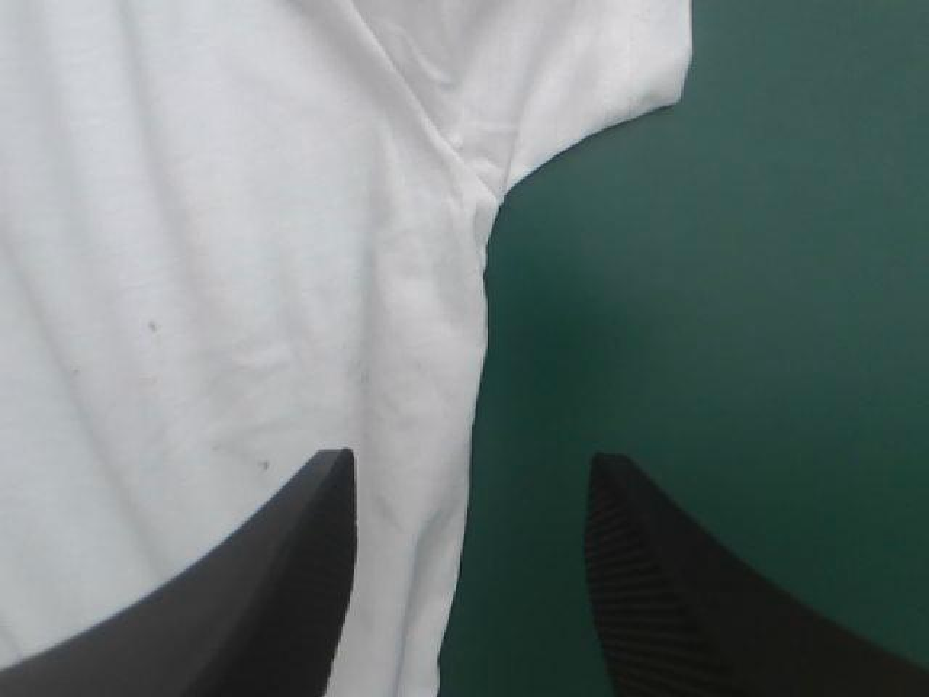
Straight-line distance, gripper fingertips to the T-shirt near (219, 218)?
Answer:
12.9 cm
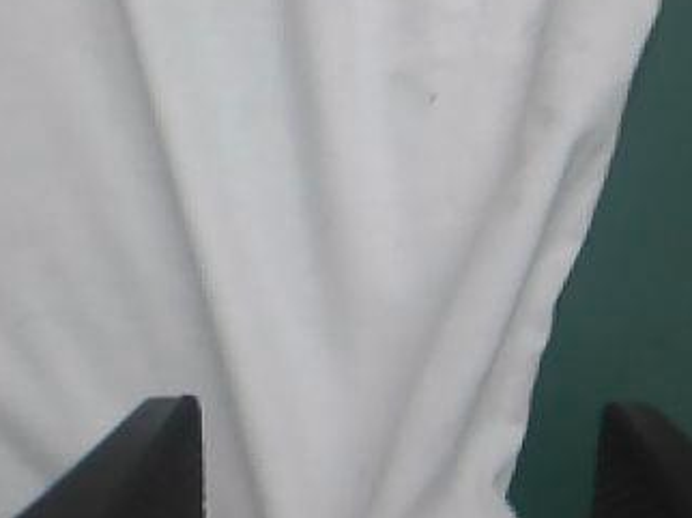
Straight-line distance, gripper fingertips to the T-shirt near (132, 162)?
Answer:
25.4 cm
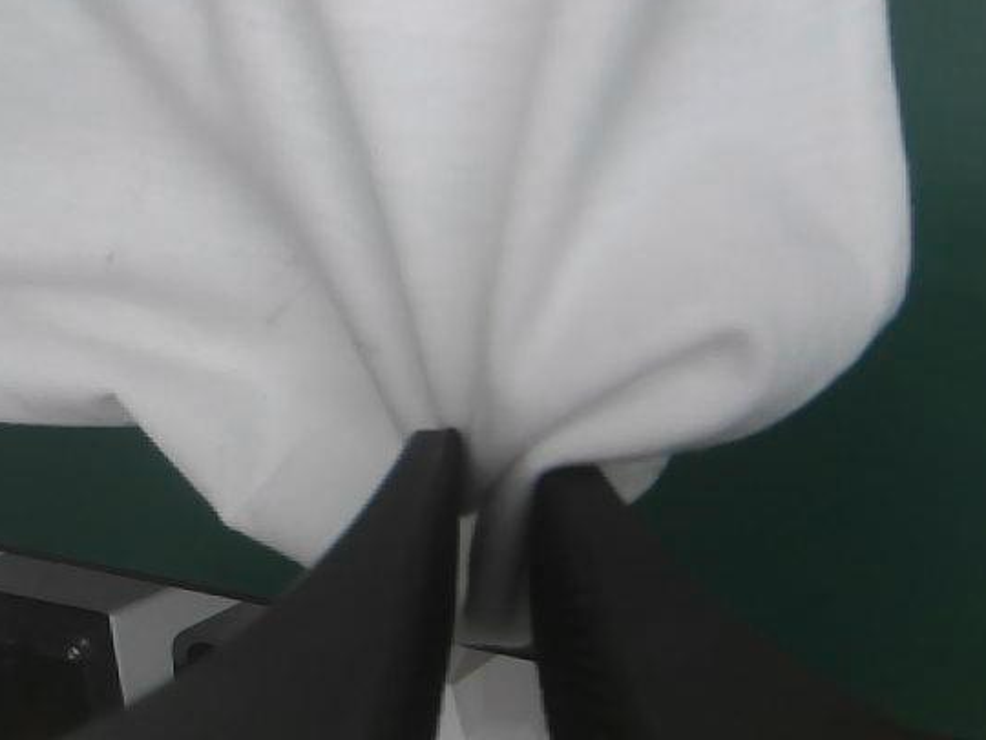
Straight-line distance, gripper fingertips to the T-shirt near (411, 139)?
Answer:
5.2 cm
